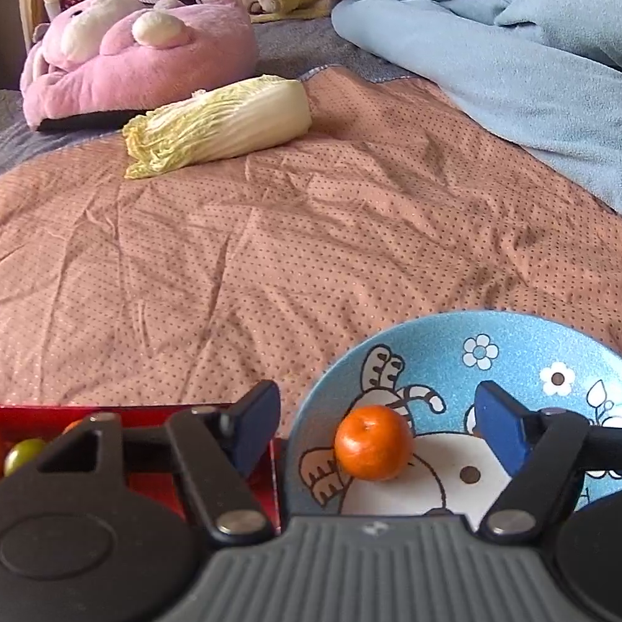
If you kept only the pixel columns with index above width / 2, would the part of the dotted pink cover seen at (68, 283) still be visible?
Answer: no
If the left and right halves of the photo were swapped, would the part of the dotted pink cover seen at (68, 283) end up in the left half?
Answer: no
